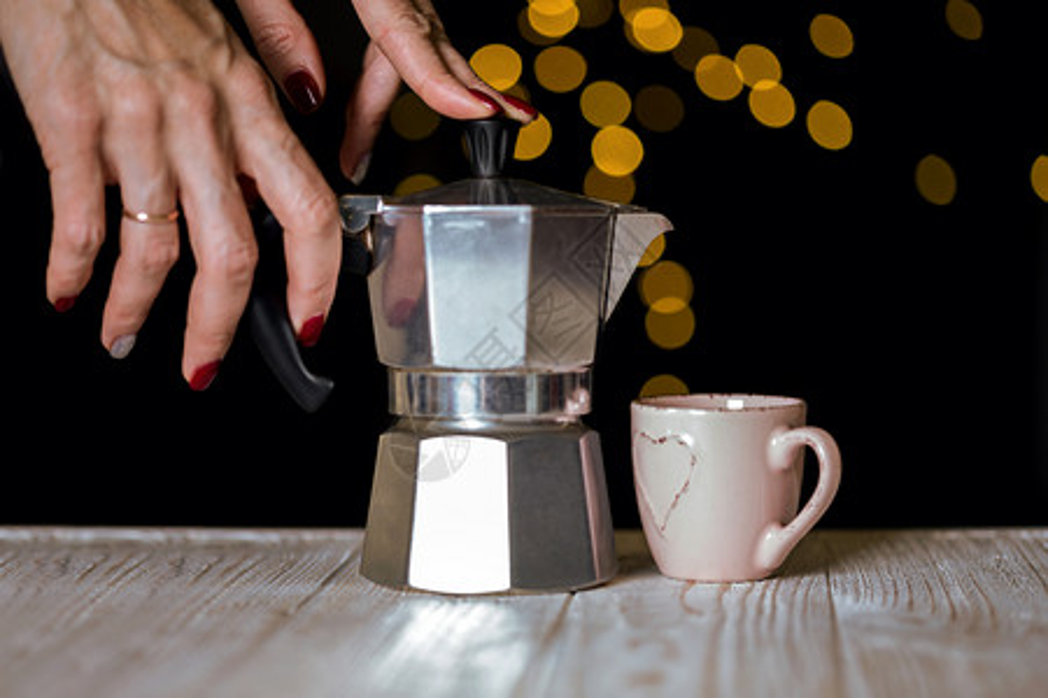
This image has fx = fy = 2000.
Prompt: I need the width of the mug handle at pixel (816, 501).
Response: 0.025m

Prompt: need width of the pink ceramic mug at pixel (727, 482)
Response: 0.072m

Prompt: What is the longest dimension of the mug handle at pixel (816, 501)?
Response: 0.053m

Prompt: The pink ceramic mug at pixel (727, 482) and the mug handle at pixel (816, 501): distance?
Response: 0.031m

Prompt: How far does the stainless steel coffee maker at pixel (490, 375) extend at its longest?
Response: 0.163m

